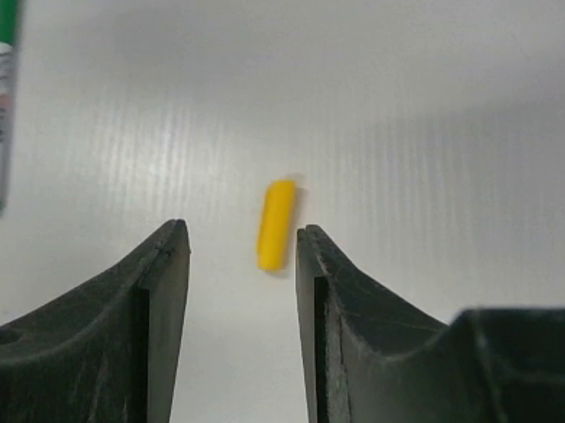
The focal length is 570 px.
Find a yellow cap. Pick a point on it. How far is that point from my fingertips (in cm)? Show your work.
Where the fingertips would meet: pixel (252, 231), depth ~ 14.9 cm
Yellow cap: pixel (280, 193), depth ~ 25.9 cm
Forward = object depth - fingertip depth = 25.9 - 14.9 = 11.0 cm
Right of the fingertips ~ 1.0 cm
Down from the fingertips ~ -0.5 cm
Total distance = sqrt(forward**2 + right**2 + down**2) = sqrt(11.0**2 + 1.0**2 + (-0.5)**2) = 11.1 cm
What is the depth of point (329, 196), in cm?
26.0
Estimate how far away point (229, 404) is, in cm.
25.1
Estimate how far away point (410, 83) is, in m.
0.262
